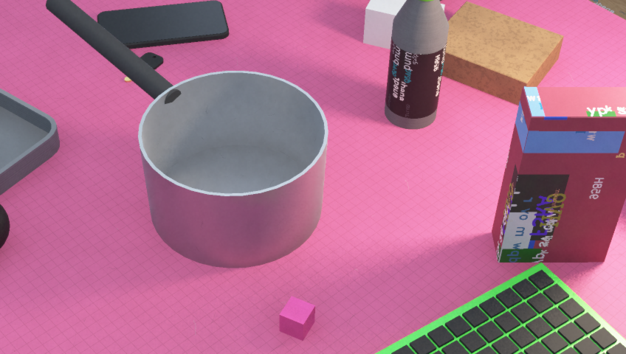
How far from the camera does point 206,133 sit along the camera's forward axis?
3.333ft

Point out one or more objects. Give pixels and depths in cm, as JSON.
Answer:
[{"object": "box", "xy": [562, 176], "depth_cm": 85.9}, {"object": "phone", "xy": [166, 23], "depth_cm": 117.5}]

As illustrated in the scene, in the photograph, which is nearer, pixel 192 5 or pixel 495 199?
pixel 495 199

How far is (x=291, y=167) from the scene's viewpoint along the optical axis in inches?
39.92

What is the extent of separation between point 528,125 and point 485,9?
1.238ft

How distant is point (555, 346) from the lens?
847 millimetres

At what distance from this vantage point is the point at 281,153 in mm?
1028

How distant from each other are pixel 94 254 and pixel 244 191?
15.6cm

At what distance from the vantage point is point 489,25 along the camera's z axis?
45.11 inches

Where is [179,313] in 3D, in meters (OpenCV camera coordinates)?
(-0.115, 0.119, 0.883)

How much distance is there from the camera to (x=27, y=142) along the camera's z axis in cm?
103.1

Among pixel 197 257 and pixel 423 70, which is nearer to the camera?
pixel 197 257

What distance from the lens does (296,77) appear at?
112.3cm

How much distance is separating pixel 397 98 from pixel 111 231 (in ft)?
1.046

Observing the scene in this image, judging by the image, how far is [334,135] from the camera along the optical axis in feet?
3.464

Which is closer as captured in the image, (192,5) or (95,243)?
(95,243)

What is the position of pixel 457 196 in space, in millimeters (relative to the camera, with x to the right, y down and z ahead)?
(141, 19, 996)

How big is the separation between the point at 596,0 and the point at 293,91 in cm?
211.7
